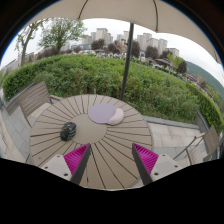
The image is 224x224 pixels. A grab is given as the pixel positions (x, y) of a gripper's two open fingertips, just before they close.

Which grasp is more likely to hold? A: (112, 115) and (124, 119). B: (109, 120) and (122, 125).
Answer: A

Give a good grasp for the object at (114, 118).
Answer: [[112, 115], [124, 118]]

